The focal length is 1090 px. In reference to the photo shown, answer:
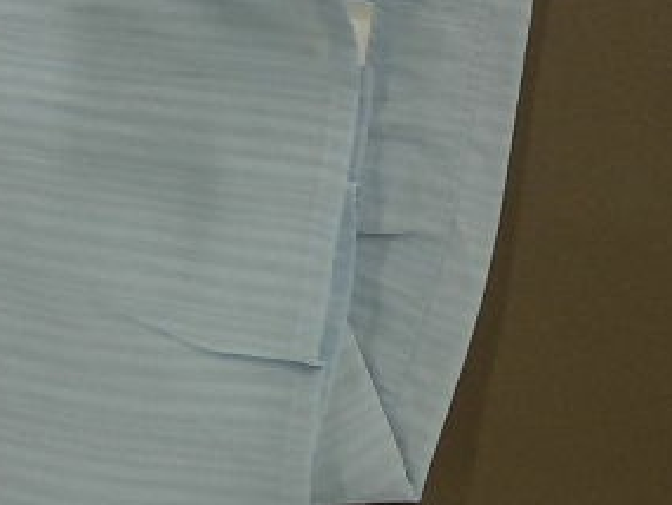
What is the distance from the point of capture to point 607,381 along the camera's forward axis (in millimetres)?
276

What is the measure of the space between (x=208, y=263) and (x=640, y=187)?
0.114 m

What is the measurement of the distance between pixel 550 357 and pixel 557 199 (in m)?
0.040

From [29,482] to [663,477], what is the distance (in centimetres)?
16.7

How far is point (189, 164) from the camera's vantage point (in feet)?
0.958

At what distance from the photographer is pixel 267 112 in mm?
288

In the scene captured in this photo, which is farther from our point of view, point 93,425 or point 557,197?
point 93,425

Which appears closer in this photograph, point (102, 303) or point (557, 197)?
point (557, 197)

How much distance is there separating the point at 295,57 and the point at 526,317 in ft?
0.296

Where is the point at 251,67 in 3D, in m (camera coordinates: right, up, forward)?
(-0.023, 0.049, 0.288)

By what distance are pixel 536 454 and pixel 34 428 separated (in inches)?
5.30

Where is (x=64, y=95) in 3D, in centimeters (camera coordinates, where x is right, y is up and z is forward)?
(-7.4, 4.3, 29.7)

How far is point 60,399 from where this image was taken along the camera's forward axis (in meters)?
0.301

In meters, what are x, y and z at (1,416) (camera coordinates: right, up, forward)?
(-0.091, -0.045, 0.303)

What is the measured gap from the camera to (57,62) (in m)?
0.296

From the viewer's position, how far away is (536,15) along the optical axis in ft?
0.900

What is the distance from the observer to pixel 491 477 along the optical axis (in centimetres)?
28.2

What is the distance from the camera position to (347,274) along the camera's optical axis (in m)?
0.286

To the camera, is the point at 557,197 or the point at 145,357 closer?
the point at 557,197

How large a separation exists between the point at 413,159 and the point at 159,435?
0.100 meters

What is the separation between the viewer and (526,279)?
278mm
